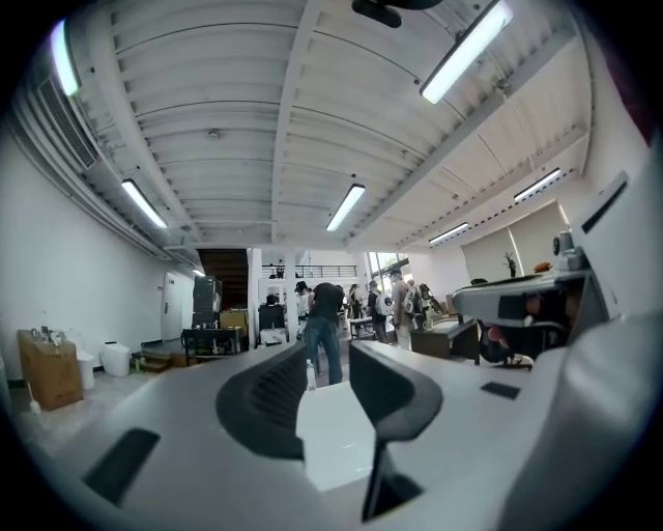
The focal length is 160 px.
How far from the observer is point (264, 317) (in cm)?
305.0

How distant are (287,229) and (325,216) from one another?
907 mm

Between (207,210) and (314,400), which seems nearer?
(314,400)

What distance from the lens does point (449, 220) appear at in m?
3.105

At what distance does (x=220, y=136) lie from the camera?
113.4cm

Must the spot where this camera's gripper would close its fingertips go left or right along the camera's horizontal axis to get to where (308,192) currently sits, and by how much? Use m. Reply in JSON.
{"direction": "left", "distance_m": 0.345}

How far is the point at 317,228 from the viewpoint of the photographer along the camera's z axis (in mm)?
3336

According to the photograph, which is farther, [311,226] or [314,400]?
[311,226]

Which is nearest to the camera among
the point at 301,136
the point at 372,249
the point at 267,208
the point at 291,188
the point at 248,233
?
the point at 301,136

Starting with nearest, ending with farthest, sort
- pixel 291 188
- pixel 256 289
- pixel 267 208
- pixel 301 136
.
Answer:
pixel 301 136 < pixel 291 188 < pixel 267 208 < pixel 256 289

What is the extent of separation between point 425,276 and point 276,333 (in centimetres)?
541.7

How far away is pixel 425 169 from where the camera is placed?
1.721 metres

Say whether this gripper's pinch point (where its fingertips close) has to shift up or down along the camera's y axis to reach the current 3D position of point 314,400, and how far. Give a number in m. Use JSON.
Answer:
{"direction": "down", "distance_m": 0.772}

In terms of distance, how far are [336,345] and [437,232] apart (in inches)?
167.60

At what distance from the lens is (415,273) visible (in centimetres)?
576.2

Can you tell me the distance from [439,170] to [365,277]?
4199 millimetres

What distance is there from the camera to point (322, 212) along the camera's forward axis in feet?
9.069

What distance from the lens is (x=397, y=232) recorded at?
3.874 meters

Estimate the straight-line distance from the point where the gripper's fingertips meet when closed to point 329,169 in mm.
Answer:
2185

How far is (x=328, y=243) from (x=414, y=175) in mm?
2502

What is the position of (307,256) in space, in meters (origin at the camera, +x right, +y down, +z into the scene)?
(-0.826, -0.315, 5.495)

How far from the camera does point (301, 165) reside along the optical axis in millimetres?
1739

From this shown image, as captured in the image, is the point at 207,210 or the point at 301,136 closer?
the point at 301,136

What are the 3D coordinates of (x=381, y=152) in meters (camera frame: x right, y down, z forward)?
(0.636, -1.396, 1.634)

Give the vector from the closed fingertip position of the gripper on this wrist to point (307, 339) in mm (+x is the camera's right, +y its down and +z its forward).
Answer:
(-276, 806, 1584)

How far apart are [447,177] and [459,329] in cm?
228.8

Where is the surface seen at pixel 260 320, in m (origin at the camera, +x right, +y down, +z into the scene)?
(-1.470, 1.171, 3.024)
